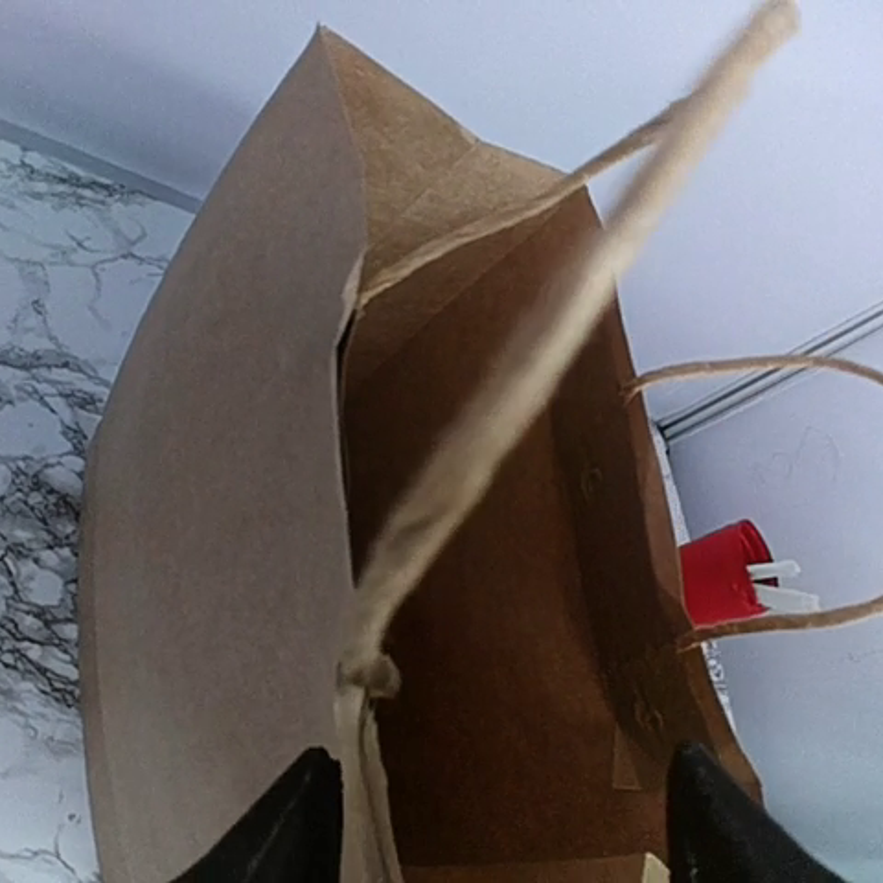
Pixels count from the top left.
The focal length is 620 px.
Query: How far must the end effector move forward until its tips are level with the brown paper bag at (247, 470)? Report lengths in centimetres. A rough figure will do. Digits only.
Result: 5
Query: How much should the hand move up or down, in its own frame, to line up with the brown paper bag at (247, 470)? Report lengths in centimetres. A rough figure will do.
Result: up by 3
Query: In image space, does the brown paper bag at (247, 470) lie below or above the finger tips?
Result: Above.
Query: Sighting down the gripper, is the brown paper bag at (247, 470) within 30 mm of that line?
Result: No.
